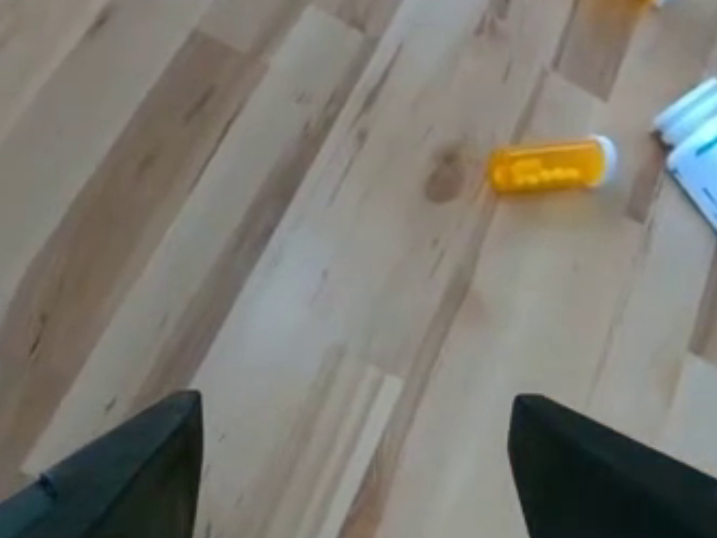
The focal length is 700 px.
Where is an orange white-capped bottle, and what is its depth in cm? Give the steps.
Position in the image: (558, 163)
Edge pixels: (488, 170), (615, 160)
Apparent size = √((615 − 488)² + (170 − 160)²) = 127 px
Actual size ≈ 6.6 cm
Depth = focal length × actual size / apparent size = 700 × 6.6 / 127 = 36.4 cm
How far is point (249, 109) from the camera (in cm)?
35.7
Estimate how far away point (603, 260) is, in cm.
37.4
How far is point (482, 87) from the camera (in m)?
0.390
